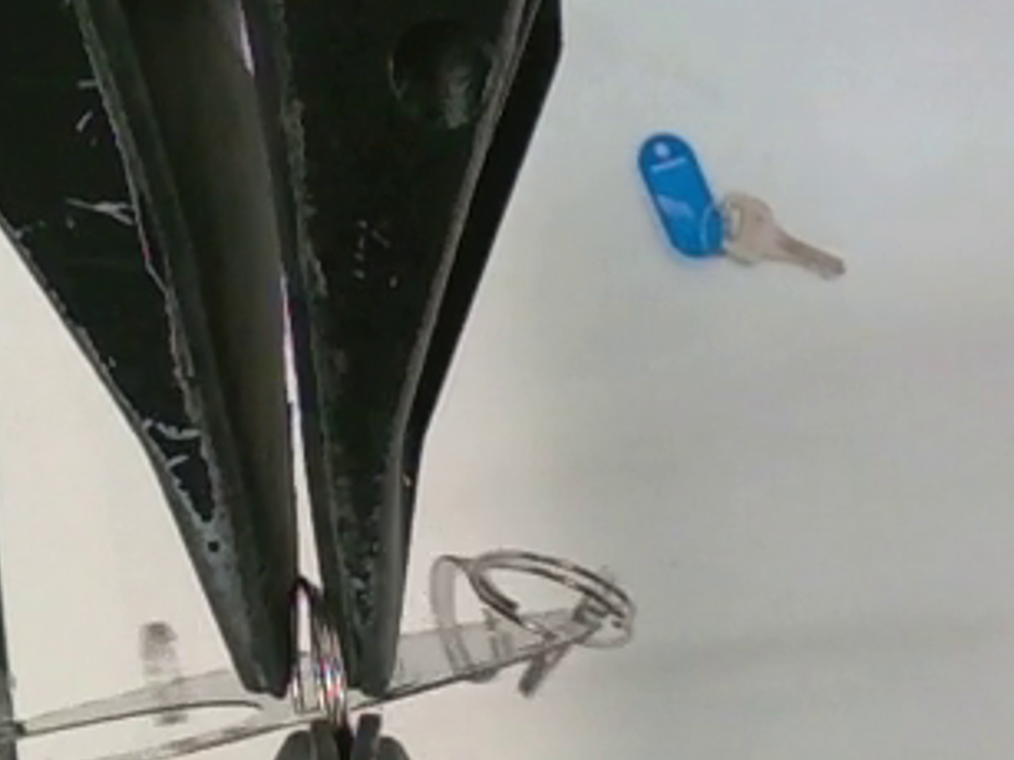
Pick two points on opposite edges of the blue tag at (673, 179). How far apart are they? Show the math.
Physical size: about 4.8 cm
Edges: (655, 135), (707, 257)
Size in the image = sqrt((707 - 655)^2 + (257 - 135)^2) = 133 px
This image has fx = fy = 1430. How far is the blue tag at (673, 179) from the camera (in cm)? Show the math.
Depth = focal length * physical size / size in the image = 1430 * 4.8 / 133 = 51.6 cm
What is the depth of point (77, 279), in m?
0.12
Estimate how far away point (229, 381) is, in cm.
12.9
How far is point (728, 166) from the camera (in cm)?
52.5
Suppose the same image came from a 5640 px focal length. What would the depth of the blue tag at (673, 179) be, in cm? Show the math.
Depth = focal length * physical size / size in the image = 5640 * 4.8 / 133 = 203.5 cm
